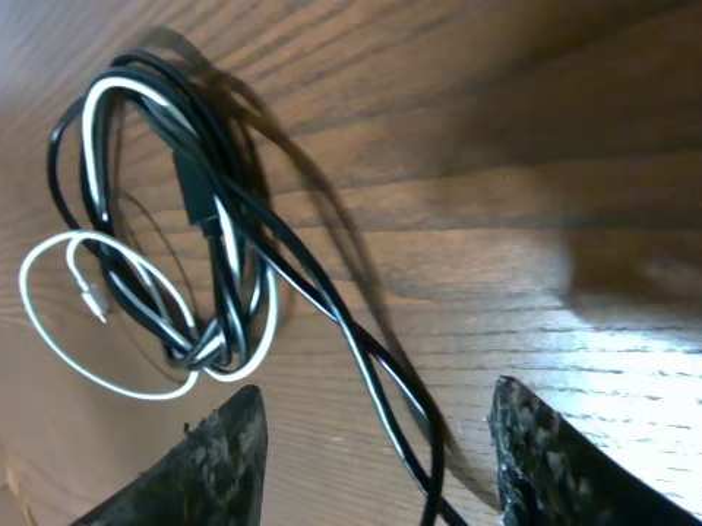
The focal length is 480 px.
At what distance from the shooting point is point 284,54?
144 mm

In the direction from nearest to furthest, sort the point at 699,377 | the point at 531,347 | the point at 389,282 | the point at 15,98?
the point at 699,377
the point at 531,347
the point at 389,282
the point at 15,98

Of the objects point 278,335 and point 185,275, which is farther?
point 185,275

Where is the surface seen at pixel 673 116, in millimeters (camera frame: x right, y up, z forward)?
(61, 28, 86)

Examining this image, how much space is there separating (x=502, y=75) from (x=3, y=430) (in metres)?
0.857

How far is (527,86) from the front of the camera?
0.334ft

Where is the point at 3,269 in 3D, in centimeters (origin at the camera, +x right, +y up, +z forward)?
(-31.2, -0.6, 43.5)

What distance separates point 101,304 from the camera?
11.72 inches

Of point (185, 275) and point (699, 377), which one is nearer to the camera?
point (699, 377)

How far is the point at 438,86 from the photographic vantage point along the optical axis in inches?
4.54

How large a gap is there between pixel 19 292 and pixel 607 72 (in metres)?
0.479

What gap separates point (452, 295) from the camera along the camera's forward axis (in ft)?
0.427

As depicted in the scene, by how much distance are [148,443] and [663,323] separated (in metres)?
0.322

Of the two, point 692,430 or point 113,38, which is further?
point 113,38

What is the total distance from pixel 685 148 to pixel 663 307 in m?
0.033

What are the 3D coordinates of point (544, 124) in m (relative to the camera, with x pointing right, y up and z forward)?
(0.042, 0.030, 0.102)

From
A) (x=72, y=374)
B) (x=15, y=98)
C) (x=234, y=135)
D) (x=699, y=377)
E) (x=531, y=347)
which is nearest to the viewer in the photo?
(x=699, y=377)

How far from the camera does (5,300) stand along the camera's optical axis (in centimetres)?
46.4

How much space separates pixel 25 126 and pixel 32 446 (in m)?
0.465

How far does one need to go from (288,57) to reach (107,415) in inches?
12.95

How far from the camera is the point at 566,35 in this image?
94 millimetres

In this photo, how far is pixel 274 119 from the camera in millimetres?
155

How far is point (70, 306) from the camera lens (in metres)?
0.341
